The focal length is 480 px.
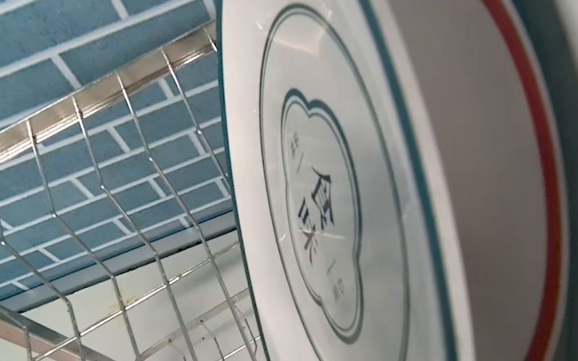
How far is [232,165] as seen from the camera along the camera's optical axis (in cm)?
21.4

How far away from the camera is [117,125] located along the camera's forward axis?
0.46 m

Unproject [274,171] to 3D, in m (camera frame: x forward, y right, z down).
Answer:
(0.179, -0.005, -0.002)

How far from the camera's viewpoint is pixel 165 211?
56.9cm

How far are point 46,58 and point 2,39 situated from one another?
0.103 ft

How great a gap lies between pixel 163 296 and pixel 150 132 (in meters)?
0.18

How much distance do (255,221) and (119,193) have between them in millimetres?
359

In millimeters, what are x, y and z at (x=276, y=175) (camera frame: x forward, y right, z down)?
(178, -4, -1)

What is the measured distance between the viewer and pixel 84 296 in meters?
0.57

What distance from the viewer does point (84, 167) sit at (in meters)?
0.49

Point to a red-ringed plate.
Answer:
(518, 188)

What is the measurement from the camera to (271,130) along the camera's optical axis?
16.9cm

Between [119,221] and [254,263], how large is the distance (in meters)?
0.39

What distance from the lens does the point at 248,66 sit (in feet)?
0.56

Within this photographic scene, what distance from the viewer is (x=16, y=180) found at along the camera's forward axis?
0.48m
